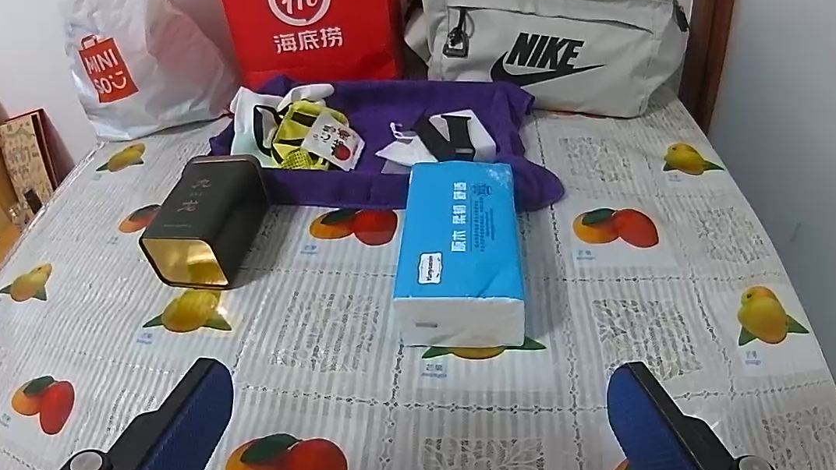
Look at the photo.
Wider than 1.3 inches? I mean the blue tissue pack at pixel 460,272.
yes
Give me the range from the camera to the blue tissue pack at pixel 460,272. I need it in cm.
Estimated at 31.8 centimeters.
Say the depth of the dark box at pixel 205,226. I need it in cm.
Somewhere near 36.7 centimeters.
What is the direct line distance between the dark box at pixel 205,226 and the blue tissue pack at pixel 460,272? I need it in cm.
I get 21.2 centimeters.
